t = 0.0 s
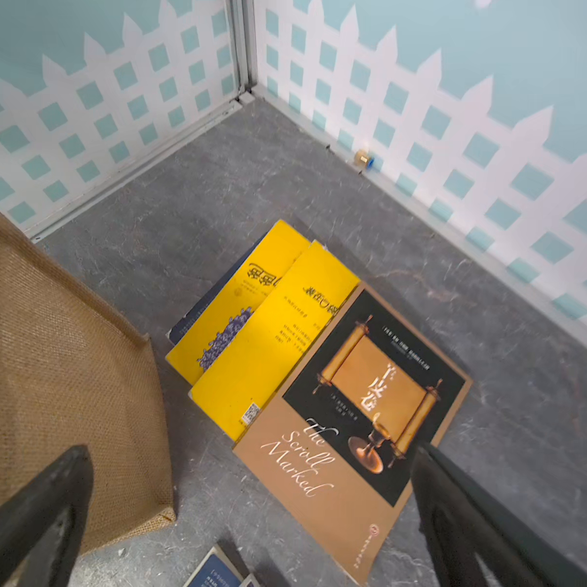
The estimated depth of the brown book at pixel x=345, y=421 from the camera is 32 centimeters.
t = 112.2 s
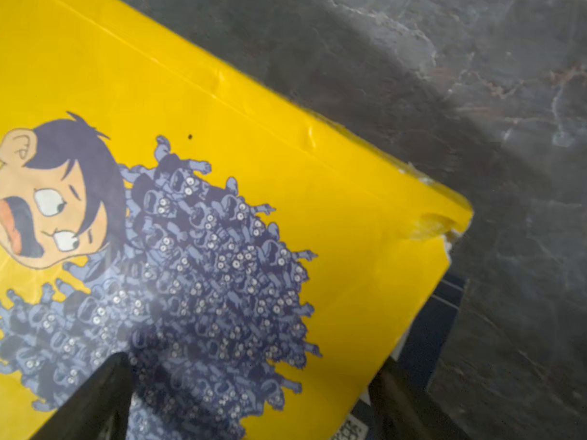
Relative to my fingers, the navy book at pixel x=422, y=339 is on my right.
